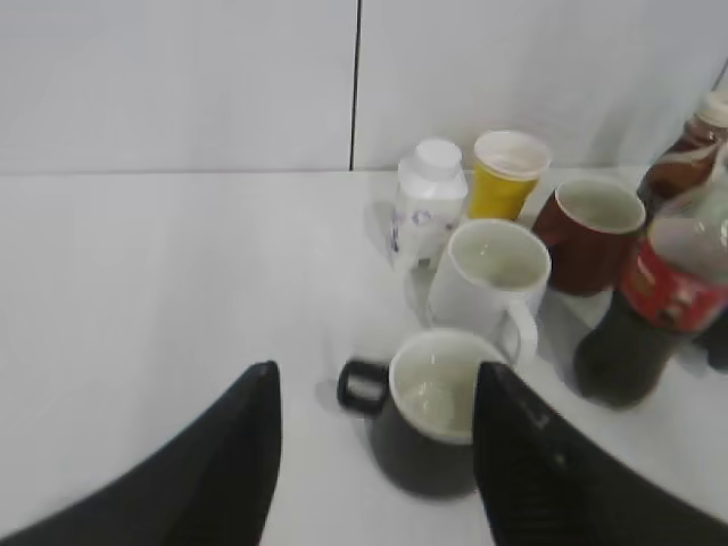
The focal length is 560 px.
1. Given the yellow cup @ (506, 172) and the spot at pixel (49, 486), return the one farther from the camera.
The yellow cup @ (506, 172).
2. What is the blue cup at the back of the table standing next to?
The cup at the back is yellow rather than blue, and it stands next to a small white bottle.
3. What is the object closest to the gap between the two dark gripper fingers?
It is a black mug with a white interior.
4. camera to the spot at pixel (696, 139) longer than camera to the spot at pixel (460, 516)? Return a boolean.
True
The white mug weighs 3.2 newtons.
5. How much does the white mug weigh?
3.2 newtons
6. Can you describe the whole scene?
Several cups, mugs and bottles are grouped on the right side of a white tabletop, while the left side is empty. A plain pale wall or panel stands behind them, and two dark gripper fingers reach in from the bottom edge.
